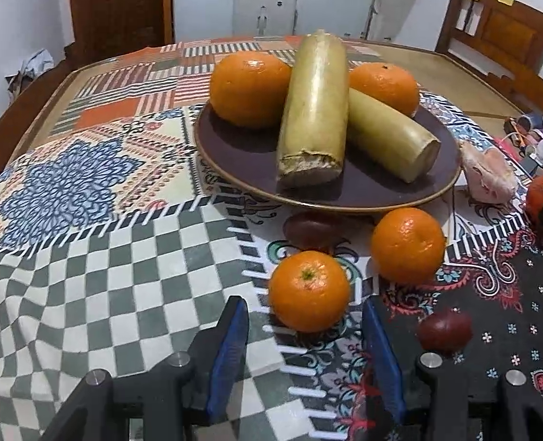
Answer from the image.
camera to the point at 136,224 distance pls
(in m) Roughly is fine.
about 0.17 metres
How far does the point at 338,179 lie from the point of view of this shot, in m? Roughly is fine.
about 0.18 metres
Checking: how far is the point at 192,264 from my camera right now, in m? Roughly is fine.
about 0.15 metres
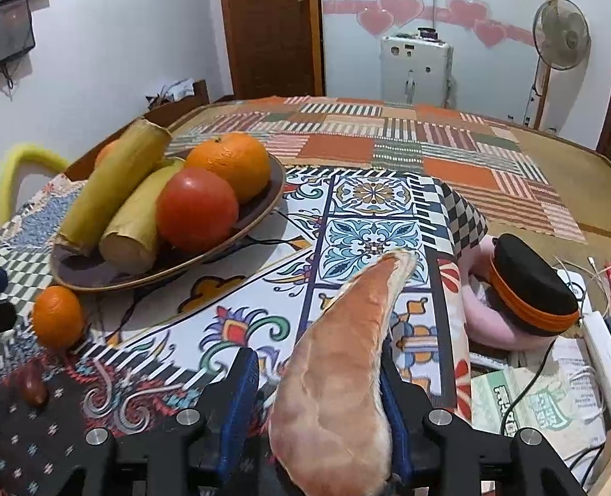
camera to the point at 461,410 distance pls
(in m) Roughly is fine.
about 0.11 metres
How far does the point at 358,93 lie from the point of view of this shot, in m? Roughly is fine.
about 1.91 metres
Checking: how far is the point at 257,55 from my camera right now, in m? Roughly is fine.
about 2.38 metres
